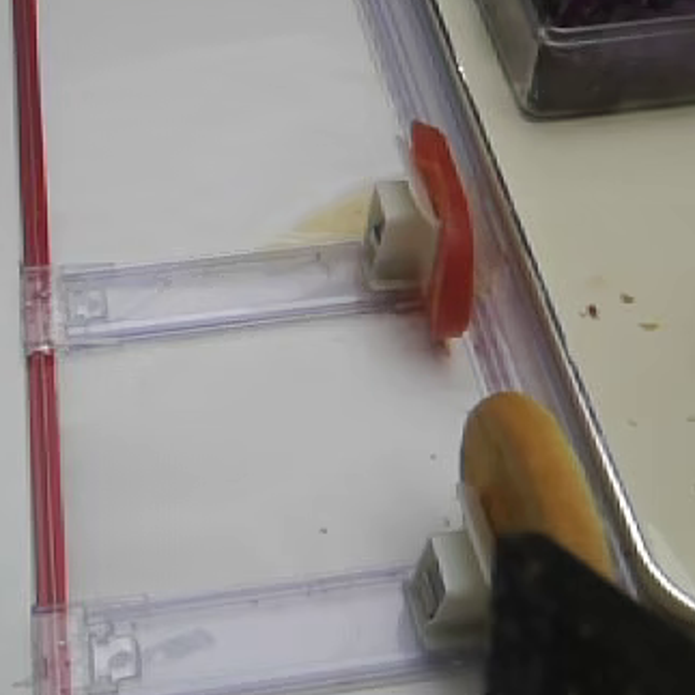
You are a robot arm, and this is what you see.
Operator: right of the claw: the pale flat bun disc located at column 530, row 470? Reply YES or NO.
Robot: YES
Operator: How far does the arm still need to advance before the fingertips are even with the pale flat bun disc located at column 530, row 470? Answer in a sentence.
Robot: Along the gripper's pointing direction, the pale flat bun disc located at column 530, row 470 lies ahead of the fingertips by 12.4 cm.
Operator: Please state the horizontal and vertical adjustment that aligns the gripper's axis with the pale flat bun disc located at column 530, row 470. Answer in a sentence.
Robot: Aligning the claw with the pale flat bun disc located at column 530, row 470 in the gripper's own frame takes 7.3 cm to the right and 4.5 cm down.
